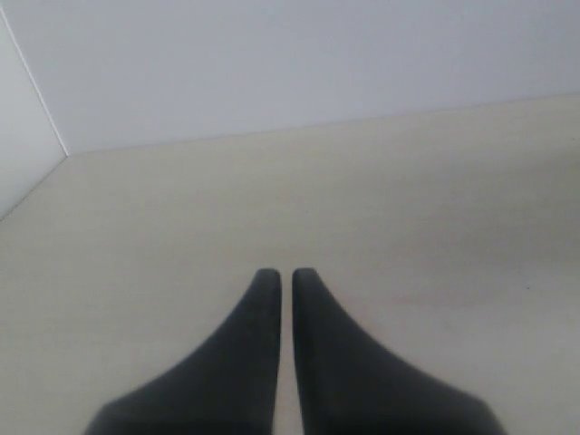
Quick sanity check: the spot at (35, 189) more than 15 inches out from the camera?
Yes
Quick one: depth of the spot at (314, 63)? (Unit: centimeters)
Roughly 61.6 centimeters.
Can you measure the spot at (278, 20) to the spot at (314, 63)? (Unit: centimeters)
The distance is about 7.4 centimeters.
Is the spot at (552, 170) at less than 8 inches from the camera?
No
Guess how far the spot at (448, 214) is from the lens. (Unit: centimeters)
Roughly 44.7 centimeters.
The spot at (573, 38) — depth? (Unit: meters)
0.581 meters, roughly.
